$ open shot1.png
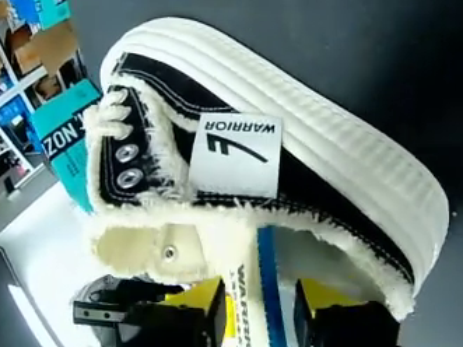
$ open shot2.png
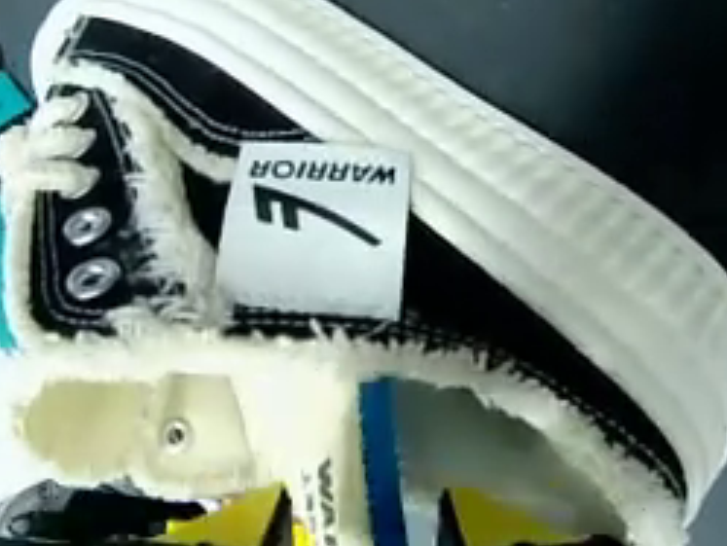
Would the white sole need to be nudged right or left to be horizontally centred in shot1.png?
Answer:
left
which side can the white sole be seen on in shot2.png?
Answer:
right
